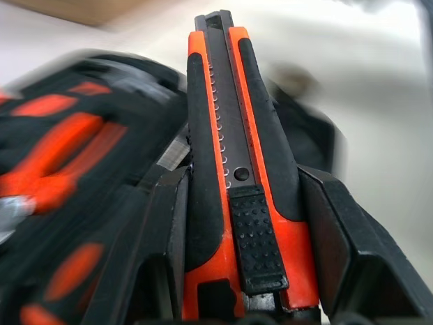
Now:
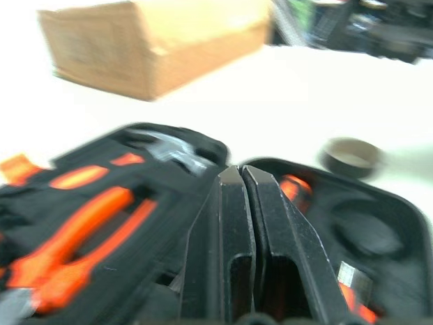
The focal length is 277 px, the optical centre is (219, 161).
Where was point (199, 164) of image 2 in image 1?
[154, 89]
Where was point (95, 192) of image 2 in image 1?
[60, 118]
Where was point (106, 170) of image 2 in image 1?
[68, 98]
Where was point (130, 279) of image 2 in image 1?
[104, 182]
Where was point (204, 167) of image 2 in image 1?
[159, 92]
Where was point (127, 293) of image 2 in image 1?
[104, 193]
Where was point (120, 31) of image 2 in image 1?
out of view
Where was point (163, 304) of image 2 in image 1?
[132, 197]
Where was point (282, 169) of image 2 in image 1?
hidden
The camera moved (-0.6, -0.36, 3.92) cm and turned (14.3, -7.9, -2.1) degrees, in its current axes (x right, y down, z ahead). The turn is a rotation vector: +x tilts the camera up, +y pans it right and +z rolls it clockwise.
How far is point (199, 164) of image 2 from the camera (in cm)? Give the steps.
In image 1: (154, 89)
Lens distortion: small
Without the rotation = (154, 89) rotated by (-14.3, 7.9, 2.1) degrees = (196, 159)
Parallax in y = 159 - 164 = -5 px, too small to triangulate
Depth: about 23.6 cm
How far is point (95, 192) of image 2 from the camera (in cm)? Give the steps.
In image 1: (60, 118)
Lens distortion: small
Without the rotation = (60, 118) rotated by (-14.3, 7.9, 2.1) degrees = (109, 183)
Parallax in x = 109 - 95 = 14 px
Pixels from centre = 109 - 219 = -110 px
Depth = (focal length * move right - pixels from centre * move ahead) / parallax = (277 * (-0.6) - (-110) * 3.92) / 14 = (-166.2 - (-431.2)) / 14 = 265 / 14 = 18.9 cm
